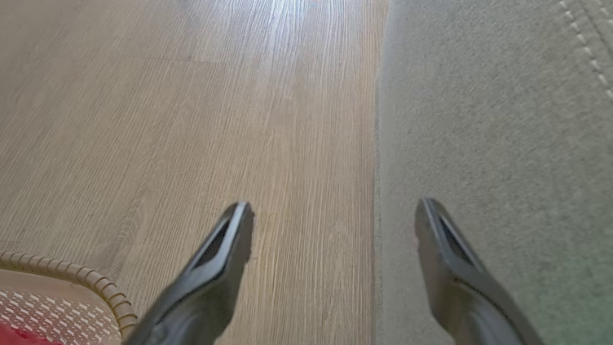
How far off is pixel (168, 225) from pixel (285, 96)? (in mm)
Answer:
233 millimeters
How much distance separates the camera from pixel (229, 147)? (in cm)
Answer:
51.4 centimeters
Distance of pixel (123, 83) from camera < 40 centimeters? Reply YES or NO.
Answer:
NO
